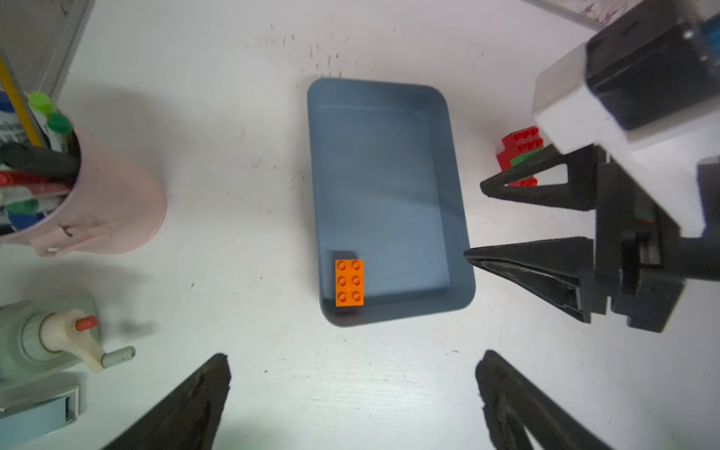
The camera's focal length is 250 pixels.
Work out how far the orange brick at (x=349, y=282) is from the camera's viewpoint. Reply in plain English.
In camera coordinates, the orange brick at (x=349, y=282) has a depth of 28.3 cm.
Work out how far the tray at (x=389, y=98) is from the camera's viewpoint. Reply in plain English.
In camera coordinates, the tray at (x=389, y=98) has a depth of 33.8 cm.
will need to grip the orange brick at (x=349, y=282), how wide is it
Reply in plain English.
The width of the orange brick at (x=349, y=282) is 3.2 cm.
